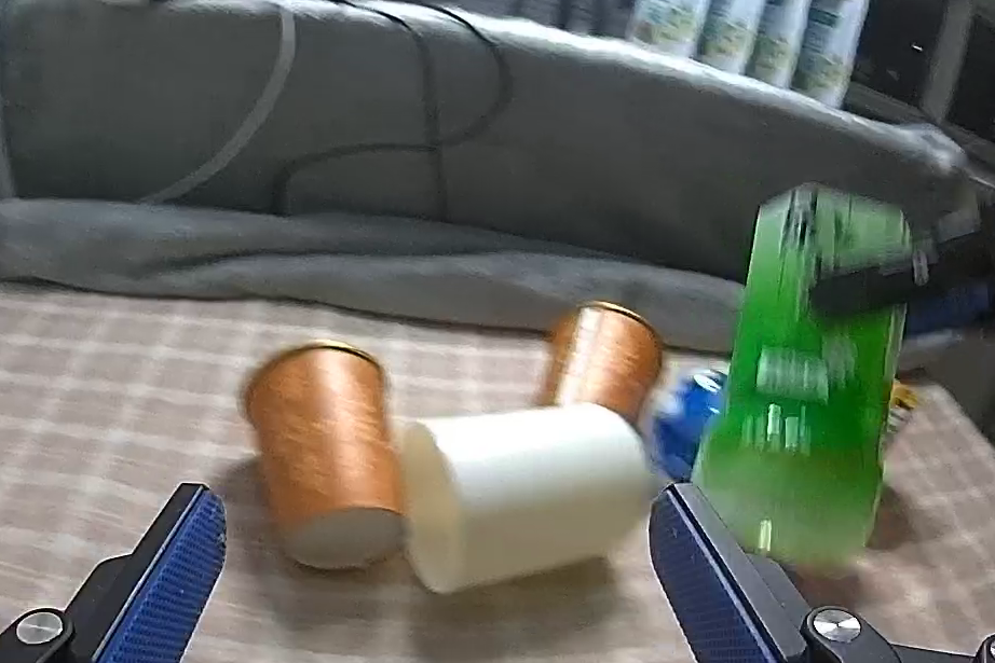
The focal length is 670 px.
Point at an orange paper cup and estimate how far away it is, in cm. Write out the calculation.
Pixel: (316, 403)
Edges: (302, 346), (357, 566)
Size in the image = √((357 - 302)² + (566 - 346)²) = 227 px
Actual size ≈ 10.0 cm
Depth = focal length · actual size / size in the image = 670 · 10.0 / 227 = 29.5 cm
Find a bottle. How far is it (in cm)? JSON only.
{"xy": [789, 461], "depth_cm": 18.8}
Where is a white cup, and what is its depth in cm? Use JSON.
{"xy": [507, 495], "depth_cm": 24.7}
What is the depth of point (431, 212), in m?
0.475
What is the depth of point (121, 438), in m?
0.313
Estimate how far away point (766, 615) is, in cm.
7.6
